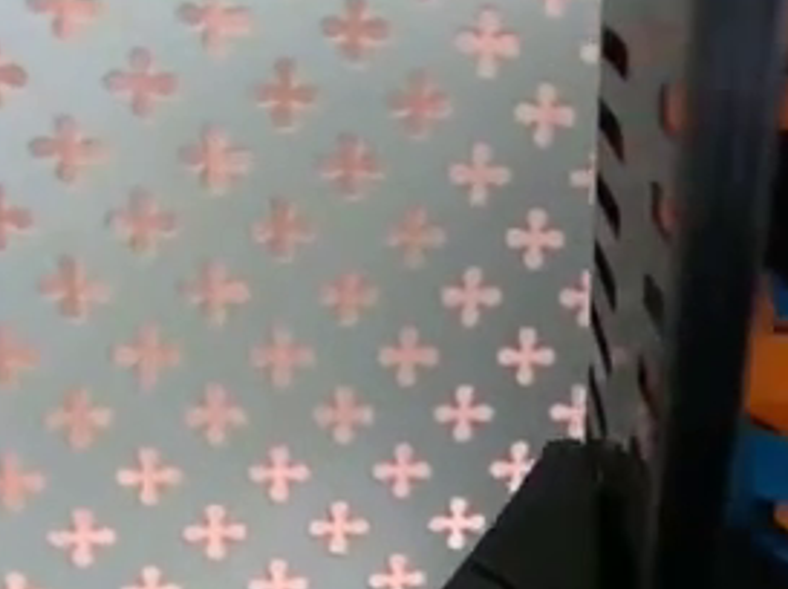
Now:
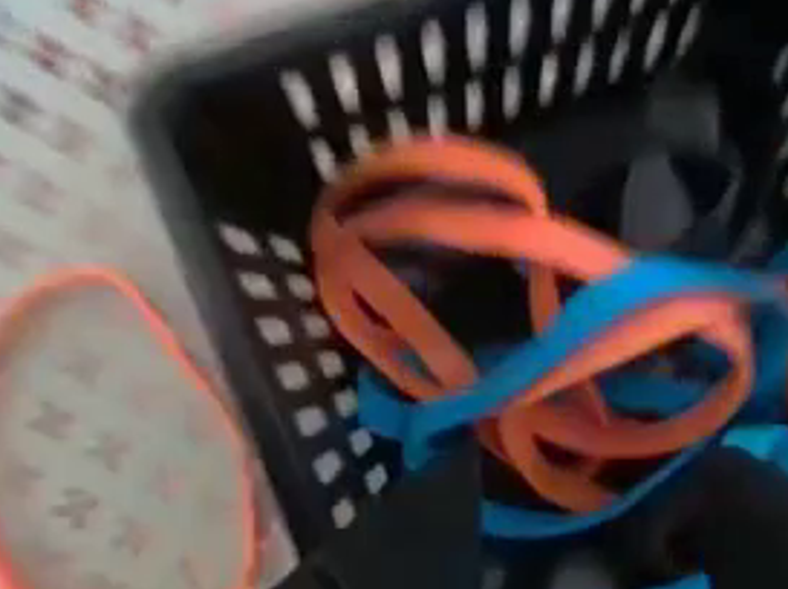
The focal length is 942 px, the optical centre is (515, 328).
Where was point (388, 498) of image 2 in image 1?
on the gripper
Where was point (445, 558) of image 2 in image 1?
on the gripper
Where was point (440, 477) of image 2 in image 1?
on the gripper
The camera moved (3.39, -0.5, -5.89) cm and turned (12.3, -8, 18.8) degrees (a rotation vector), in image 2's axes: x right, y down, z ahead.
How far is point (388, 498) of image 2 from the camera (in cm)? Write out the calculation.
Same point in image 1: it moves with the camera, so can't triangulate
Depth by eye ≈ 8.8 cm
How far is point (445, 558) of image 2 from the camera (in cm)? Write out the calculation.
Same point in image 1: it moves with the camera, so can't triangulate
Depth by eye ≈ 7.8 cm
